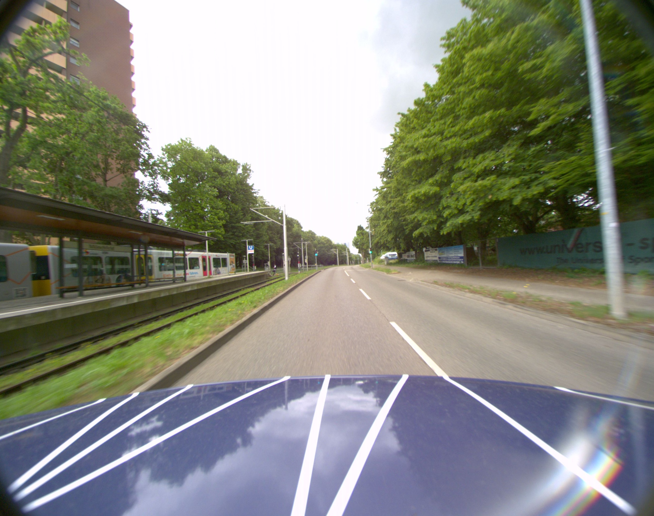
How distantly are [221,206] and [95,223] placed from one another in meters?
26.9

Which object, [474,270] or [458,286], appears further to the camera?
[474,270]

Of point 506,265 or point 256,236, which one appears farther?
point 256,236

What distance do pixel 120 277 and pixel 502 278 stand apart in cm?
2262

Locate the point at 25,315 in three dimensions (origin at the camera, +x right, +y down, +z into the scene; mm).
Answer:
(-8710, 1564, 6602)

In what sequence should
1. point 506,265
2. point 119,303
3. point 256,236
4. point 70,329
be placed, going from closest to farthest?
point 70,329 → point 119,303 → point 506,265 → point 256,236

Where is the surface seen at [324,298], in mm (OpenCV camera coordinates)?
(-170, 1604, 9642)

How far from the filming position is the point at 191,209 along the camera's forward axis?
32635mm

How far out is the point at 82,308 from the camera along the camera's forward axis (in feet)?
23.9

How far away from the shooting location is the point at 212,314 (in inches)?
374

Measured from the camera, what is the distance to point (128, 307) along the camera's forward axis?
8924 millimetres

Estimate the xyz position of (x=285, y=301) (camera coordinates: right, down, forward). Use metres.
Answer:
(-1.72, 1.66, 9.25)

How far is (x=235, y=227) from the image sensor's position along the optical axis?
126ft

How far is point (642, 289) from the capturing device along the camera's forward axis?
6958mm

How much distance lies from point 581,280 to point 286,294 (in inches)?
467

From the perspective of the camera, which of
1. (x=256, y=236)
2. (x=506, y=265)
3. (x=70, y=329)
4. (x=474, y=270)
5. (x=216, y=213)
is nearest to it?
(x=70, y=329)

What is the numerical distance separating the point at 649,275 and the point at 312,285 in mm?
13700

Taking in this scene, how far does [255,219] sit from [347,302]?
42640 mm

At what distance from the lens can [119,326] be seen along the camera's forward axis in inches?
357

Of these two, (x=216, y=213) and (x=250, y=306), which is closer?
(x=250, y=306)

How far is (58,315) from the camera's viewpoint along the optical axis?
661 centimetres

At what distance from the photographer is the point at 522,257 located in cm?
1291

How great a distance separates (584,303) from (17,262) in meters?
21.2
